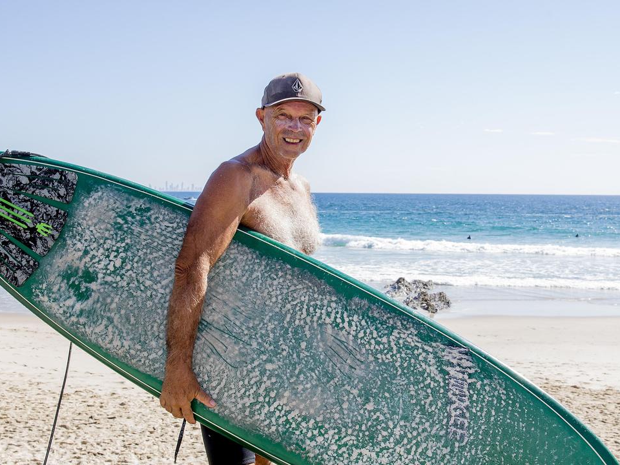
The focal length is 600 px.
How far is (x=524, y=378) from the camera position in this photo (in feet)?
6.72

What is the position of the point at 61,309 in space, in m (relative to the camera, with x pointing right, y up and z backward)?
(-0.85, -0.26, -2.04)

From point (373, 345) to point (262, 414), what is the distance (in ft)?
1.39

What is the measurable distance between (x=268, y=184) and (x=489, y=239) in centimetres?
2338

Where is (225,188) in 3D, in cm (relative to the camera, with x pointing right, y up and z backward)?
(-23, 12, -166)

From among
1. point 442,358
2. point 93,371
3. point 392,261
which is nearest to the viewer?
point 442,358

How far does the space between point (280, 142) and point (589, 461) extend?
56.5 inches

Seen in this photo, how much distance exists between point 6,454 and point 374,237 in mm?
21477

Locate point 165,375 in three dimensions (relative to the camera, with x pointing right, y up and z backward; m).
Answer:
(-0.42, -0.42, -1.74)

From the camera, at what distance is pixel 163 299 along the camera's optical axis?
1920 mm

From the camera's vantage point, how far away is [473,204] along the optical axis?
6018 cm

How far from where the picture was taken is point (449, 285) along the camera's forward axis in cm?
1095

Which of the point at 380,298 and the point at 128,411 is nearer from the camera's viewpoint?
the point at 380,298

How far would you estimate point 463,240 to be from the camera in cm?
2342

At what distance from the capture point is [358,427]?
6.33ft

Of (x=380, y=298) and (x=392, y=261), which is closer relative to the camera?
(x=380, y=298)

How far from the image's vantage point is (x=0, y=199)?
216 cm

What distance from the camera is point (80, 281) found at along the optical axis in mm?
2031

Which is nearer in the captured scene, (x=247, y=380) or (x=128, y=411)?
(x=247, y=380)

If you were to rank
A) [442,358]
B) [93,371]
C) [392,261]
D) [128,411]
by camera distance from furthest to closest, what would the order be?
[392,261] → [93,371] → [128,411] → [442,358]

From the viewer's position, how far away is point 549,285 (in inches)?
436

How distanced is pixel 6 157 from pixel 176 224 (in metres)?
0.73

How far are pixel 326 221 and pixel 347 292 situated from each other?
3317 cm
